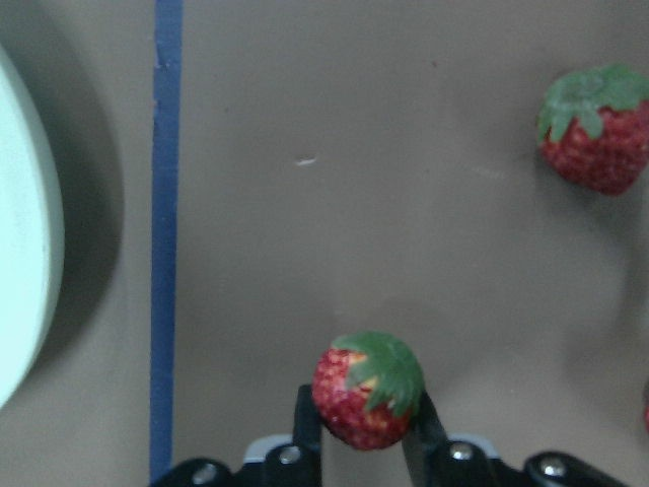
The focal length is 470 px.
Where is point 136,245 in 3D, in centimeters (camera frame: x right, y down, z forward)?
(-6.9, 0.0, 17.2)

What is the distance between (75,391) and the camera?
0.186 meters

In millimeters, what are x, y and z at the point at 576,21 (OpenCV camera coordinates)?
(74, -66, 139)

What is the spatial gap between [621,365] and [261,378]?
122 millimetres

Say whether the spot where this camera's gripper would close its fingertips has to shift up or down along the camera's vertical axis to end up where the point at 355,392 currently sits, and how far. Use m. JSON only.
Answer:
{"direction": "up", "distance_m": 0.019}

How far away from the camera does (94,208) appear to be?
173 millimetres

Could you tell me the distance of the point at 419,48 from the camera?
147 millimetres

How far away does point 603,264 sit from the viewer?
0.484 ft

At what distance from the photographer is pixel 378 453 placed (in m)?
0.170

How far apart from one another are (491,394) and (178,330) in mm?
114

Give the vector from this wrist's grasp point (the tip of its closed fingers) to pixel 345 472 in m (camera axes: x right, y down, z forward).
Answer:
(-0.005, 0.026, 0.013)

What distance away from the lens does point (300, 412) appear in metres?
0.140

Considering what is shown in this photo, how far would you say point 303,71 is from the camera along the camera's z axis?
0.505 feet

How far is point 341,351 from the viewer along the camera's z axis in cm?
13.4

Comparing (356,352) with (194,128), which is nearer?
(356,352)

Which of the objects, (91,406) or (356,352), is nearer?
(356,352)

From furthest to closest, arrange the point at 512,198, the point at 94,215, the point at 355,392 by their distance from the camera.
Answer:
the point at 94,215 > the point at 512,198 > the point at 355,392

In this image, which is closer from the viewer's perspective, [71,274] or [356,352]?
[356,352]

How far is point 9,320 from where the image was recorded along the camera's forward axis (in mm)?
167

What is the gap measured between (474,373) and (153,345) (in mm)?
117

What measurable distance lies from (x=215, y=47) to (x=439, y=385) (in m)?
0.138

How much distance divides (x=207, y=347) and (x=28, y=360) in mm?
59

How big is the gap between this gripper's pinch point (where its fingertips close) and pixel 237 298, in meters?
0.059

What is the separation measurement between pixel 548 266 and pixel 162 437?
0.155 m

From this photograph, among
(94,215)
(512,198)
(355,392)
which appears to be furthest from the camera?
(94,215)

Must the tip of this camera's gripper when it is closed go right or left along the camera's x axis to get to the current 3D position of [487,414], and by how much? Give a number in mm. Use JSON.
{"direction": "right", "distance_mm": 43}

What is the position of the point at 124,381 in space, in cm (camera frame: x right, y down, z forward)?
(-7.8, 5.3, 18.2)
